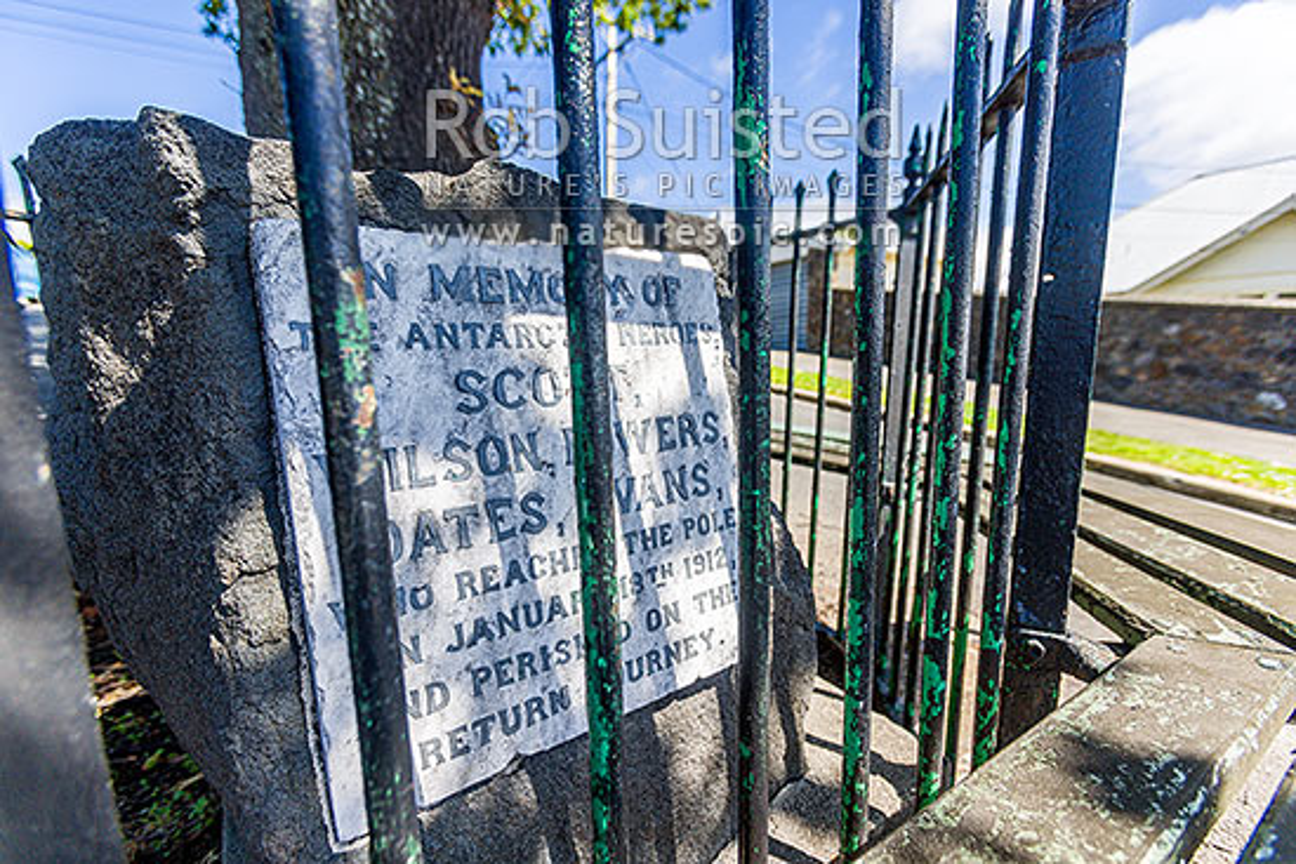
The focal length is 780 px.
Question: Of the iron railing bar at (920,460) and the stone memorial plaque, which sits deeper in the scene?
Answer: The iron railing bar

Question: Determine whether the iron railing bar at (920,460) is narrower than 4 centimetres.
Answer: Yes

Question: Would the stone memorial plaque go between two walls 20 centimetres apart?
Answer: No

